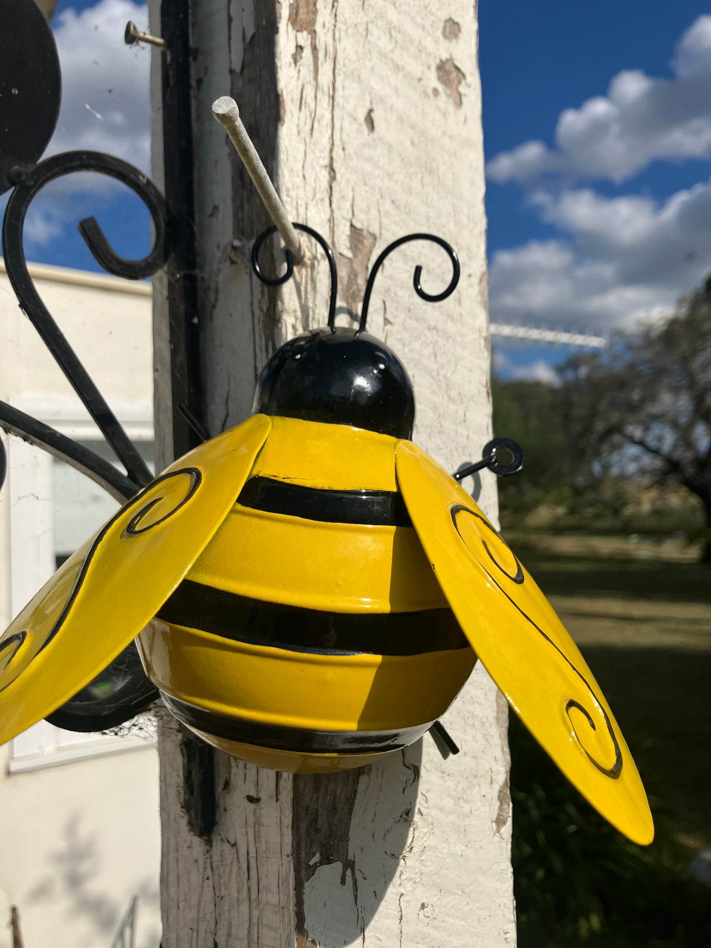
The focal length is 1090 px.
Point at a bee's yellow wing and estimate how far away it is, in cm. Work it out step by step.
Position in the image: (521, 643)
Edges: (399, 441), (649, 842)
Size in pixels = √((649 - 399)² + (842 - 441)²) = 473 px
Physical size ≈ 15.1 cm
Depth = focal length · physical size / size in pixels = 1090 · 15.1 / 473 = 34.8 cm
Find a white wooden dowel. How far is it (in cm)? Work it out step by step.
Position in the image: (258, 171)
Edges: (220, 100), (301, 259)
Size in pixels = √((301 - 220)² + (259 - 100)²) = 178 px
Physical size ≈ 6.9 cm
Depth = focal length · physical size / size in pixels = 1090 · 6.9 / 178 = 42.3 cm
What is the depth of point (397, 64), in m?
0.531
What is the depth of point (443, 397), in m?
0.545
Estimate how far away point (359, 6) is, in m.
0.519
